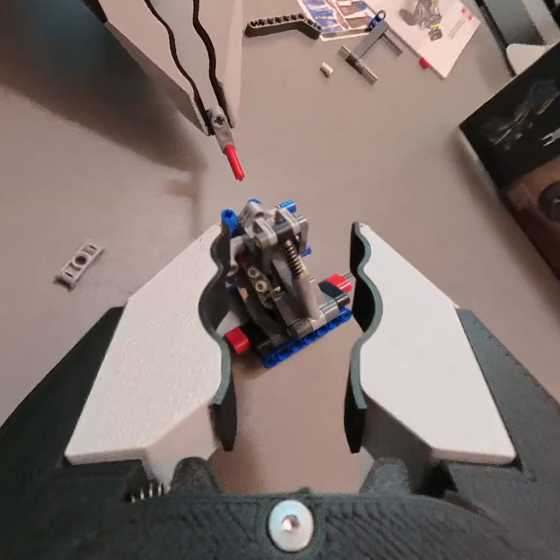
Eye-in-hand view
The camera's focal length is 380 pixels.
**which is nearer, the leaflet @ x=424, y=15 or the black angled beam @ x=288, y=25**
Closer: the black angled beam

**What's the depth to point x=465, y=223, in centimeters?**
Maybe 29.9 cm.

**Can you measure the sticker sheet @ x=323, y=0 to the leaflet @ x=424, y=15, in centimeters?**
About 12.3 cm.

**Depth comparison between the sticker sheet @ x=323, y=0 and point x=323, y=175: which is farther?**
The sticker sheet @ x=323, y=0, I'd say.

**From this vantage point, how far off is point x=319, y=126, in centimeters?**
26.8 cm or so.

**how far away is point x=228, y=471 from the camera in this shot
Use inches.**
The depth is 7.1 in.

